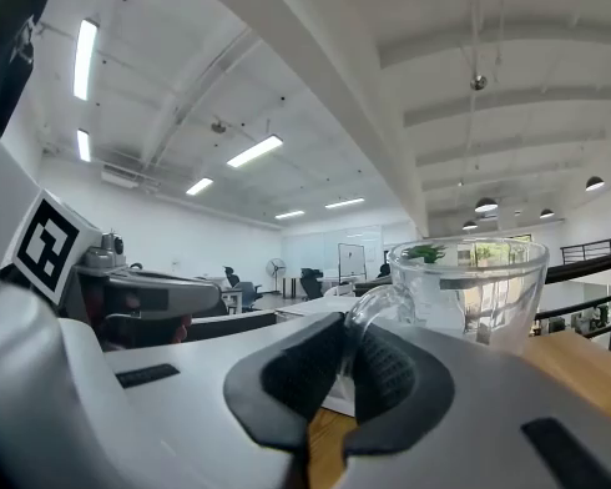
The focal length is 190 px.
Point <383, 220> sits 5.8 meters from the camera.
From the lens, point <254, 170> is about 5.1 meters away.
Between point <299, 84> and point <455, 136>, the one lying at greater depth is point <455, 136>.
